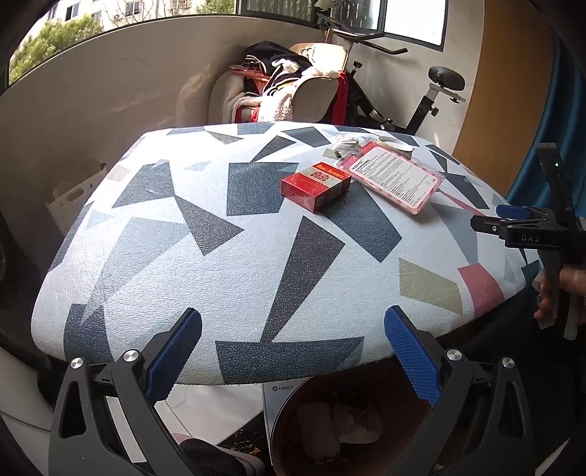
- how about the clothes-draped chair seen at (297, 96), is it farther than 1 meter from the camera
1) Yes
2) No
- 2
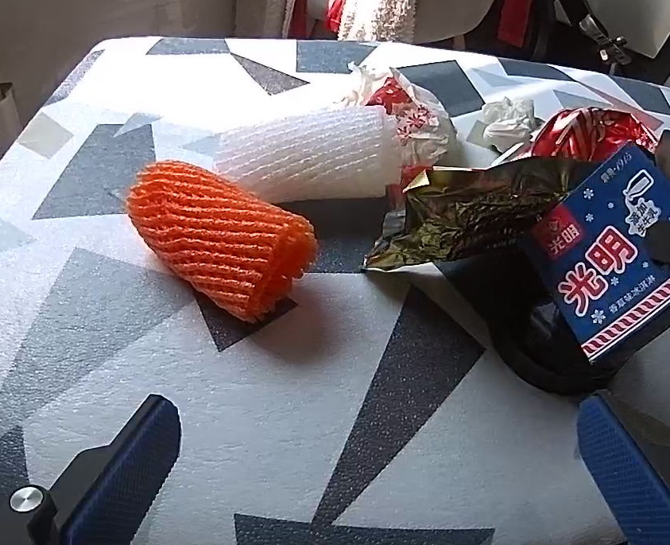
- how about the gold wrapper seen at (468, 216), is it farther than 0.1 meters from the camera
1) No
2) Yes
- 2
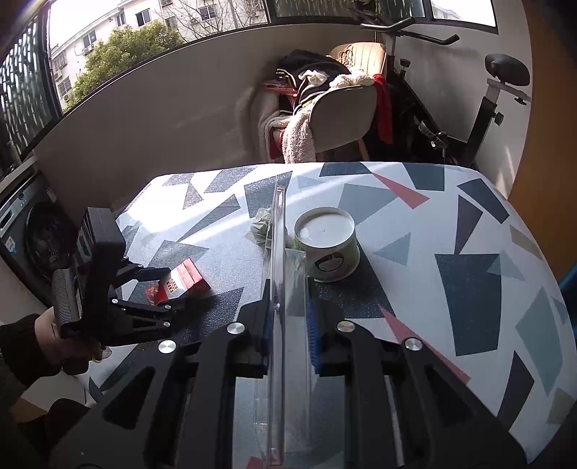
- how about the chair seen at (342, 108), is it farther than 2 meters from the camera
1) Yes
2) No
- 2
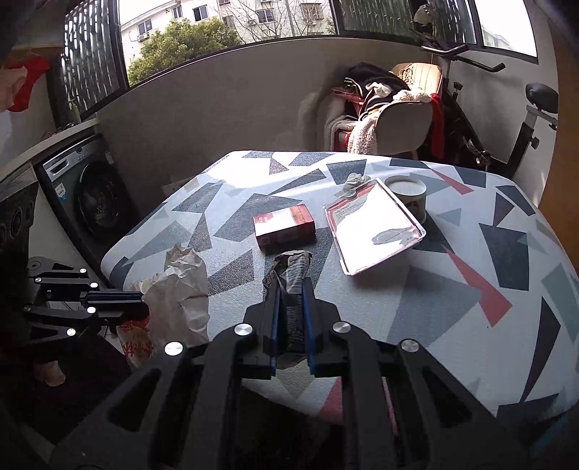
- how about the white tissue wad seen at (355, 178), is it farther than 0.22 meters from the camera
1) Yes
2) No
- 1
